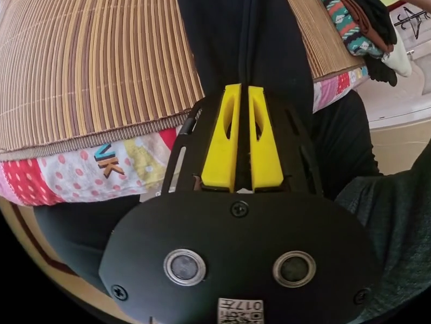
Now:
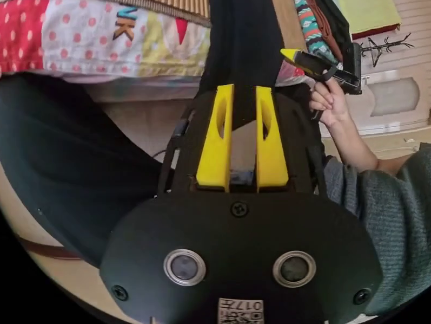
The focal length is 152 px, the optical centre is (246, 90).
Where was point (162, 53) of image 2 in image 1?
[161, 171]
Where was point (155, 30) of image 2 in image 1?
[141, 155]
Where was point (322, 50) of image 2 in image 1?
[364, 47]
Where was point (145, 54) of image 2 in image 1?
[144, 177]
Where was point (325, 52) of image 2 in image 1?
[368, 48]
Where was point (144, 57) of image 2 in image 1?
[145, 180]
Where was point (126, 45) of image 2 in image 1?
[121, 178]
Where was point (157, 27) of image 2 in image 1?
[142, 152]
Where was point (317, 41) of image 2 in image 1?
[356, 38]
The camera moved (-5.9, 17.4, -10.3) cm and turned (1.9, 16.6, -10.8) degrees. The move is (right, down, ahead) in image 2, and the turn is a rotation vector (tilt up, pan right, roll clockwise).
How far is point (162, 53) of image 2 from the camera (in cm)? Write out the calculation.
In image 1: (161, 171)
Lens distortion: too large to triangulate
Estimated depth ~ 25.3 cm
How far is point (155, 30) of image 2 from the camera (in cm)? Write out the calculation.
In image 1: (141, 155)
Lens distortion: too large to triangulate
Estimated depth ~ 22.8 cm
